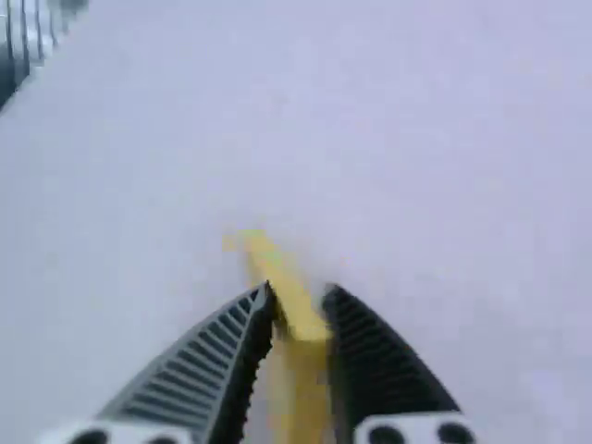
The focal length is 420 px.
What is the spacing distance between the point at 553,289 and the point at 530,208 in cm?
1.9

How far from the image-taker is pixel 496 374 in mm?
100

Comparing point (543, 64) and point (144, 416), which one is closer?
point (144, 416)

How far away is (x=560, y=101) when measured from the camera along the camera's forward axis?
0.329 ft

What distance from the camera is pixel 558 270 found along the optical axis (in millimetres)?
96

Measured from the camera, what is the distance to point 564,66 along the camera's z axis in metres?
0.101

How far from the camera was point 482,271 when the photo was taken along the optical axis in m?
0.103

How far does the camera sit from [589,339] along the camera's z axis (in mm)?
90

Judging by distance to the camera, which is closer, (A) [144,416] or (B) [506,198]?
(A) [144,416]

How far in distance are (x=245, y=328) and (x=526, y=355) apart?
6.6cm

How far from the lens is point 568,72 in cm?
10.0

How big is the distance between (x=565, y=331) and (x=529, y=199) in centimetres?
3.1

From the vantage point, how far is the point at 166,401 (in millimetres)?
83

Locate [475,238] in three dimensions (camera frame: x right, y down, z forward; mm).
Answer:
(45, 4, 105)

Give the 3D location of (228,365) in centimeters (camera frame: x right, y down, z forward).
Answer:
(-1.5, 3.2, 9.3)

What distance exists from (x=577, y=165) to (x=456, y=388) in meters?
0.060

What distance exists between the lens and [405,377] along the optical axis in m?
0.090

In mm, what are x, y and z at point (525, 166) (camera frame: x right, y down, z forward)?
(56, -13, 102)

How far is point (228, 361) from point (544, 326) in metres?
0.073

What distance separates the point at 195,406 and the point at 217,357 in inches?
0.51
